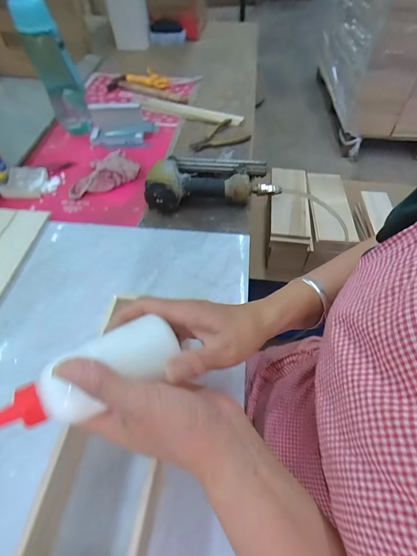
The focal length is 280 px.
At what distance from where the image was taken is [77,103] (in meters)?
0.746

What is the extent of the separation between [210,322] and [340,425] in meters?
0.125

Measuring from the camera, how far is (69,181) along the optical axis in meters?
0.654

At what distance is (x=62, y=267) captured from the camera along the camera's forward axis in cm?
46.8

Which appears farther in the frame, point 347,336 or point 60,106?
point 60,106

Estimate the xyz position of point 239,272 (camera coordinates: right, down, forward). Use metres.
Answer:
(0.052, -0.006, 0.455)

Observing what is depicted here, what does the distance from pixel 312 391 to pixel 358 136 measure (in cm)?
191.9

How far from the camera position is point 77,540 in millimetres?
262

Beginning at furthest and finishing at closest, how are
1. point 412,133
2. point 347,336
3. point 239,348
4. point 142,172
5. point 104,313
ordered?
point 412,133 > point 142,172 > point 104,313 > point 239,348 > point 347,336

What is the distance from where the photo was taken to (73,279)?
1.503ft

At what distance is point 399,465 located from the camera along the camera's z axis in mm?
124

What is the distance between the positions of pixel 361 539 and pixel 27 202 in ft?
2.323

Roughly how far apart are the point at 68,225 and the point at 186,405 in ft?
1.459

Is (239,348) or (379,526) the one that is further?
(239,348)

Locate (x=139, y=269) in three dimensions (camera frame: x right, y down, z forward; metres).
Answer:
(-0.112, -0.011, 0.466)

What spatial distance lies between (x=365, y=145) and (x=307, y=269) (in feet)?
4.908

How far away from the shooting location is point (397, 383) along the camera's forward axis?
14.7cm

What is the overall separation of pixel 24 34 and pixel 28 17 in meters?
0.036

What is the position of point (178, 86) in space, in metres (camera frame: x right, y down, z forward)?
(-0.086, -0.570, 0.885)

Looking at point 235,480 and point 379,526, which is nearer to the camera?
point 379,526

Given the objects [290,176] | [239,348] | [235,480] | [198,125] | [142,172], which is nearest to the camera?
[235,480]

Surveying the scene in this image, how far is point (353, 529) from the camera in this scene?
5.47 inches

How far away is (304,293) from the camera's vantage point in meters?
0.294
